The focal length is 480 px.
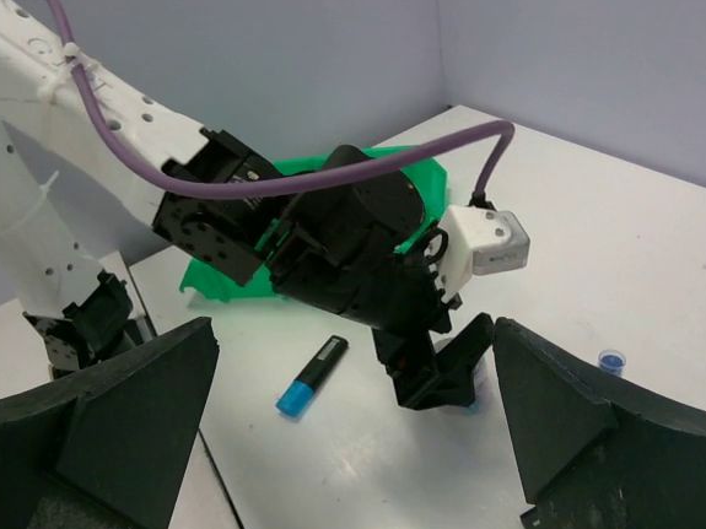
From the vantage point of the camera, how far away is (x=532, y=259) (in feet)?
1.940

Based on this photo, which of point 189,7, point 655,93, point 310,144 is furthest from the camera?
point 310,144

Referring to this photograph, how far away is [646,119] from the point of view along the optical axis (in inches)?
26.13

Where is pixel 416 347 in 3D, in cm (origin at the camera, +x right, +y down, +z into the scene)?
(5.0, 6.5, 37.5)

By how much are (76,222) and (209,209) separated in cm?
55.6

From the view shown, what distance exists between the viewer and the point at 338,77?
868 millimetres

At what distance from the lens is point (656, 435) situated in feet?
0.204

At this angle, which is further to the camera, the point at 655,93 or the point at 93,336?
the point at 655,93

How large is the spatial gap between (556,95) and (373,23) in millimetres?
342

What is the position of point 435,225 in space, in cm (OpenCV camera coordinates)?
(6.8, -3.3, 39.9)

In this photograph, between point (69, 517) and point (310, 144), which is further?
point (310, 144)

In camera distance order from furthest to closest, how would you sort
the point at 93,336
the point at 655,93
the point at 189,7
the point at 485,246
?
the point at 189,7, the point at 655,93, the point at 93,336, the point at 485,246

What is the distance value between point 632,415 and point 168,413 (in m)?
0.099

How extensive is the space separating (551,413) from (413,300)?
0.259m

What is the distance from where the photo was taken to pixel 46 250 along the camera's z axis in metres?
0.431

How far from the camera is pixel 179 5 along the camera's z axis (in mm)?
684

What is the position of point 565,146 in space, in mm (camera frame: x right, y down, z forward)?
(349, -193, 775)

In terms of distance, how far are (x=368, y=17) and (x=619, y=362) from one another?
29.28 inches

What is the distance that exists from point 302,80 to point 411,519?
70.1 cm

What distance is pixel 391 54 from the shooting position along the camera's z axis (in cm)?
90.4

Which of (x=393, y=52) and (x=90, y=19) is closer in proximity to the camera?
(x=90, y=19)

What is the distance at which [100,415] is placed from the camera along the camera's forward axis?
8.8 cm

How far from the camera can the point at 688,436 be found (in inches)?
2.27
